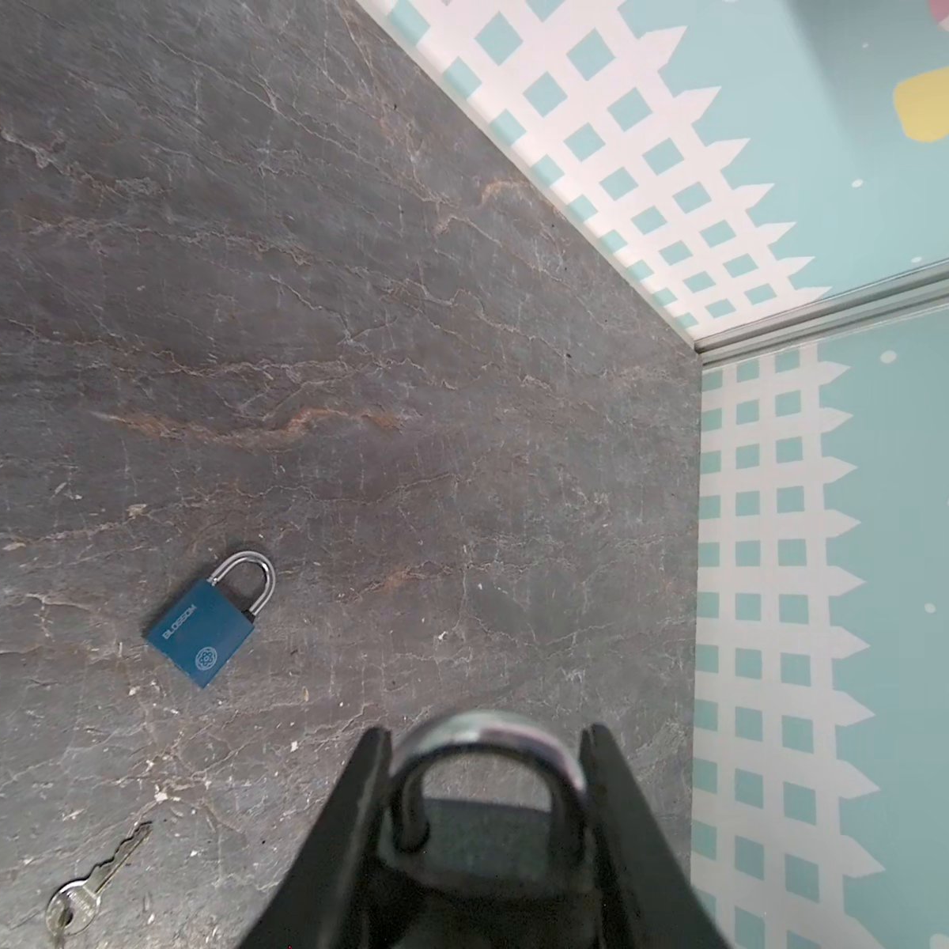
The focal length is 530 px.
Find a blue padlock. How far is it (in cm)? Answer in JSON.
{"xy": [197, 634], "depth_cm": 25.5}
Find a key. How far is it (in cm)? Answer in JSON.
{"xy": [76, 901], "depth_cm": 22.4}
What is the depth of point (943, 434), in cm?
55.0
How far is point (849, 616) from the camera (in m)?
0.56
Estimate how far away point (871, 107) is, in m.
0.45
